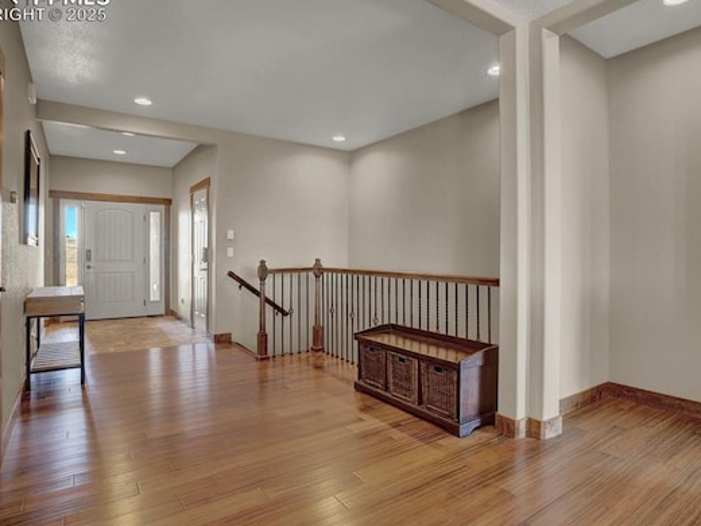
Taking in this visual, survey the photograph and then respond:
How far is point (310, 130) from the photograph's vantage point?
18.0 ft

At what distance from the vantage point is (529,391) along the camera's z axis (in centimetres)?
275

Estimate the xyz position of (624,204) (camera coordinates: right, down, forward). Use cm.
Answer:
(217, -46, 337)

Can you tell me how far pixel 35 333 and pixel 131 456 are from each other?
11.2ft

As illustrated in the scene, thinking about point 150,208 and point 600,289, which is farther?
point 150,208

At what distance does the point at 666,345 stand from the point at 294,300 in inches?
175

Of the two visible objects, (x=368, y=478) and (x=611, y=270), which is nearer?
(x=368, y=478)

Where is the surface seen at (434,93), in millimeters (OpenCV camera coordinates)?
(826, -1650, 4249)

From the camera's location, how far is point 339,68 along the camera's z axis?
367cm

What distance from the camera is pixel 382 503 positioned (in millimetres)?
2034

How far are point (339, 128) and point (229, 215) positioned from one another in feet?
5.71

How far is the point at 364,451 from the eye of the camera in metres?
2.58

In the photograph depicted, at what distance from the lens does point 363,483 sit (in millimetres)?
2216

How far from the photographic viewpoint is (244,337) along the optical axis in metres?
5.77

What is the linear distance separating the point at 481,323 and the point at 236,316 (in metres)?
3.07

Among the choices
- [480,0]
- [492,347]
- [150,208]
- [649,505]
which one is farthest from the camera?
[150,208]

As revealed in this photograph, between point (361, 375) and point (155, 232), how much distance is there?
5.94m

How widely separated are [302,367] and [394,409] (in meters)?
1.46

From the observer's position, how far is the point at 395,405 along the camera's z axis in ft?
10.8

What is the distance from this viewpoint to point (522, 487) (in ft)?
7.02

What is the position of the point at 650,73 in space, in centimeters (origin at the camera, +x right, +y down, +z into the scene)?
(228, -144, 322)

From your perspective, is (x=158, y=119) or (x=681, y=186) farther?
(x=158, y=119)

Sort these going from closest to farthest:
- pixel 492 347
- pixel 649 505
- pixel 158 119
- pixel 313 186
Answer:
1. pixel 649 505
2. pixel 492 347
3. pixel 158 119
4. pixel 313 186
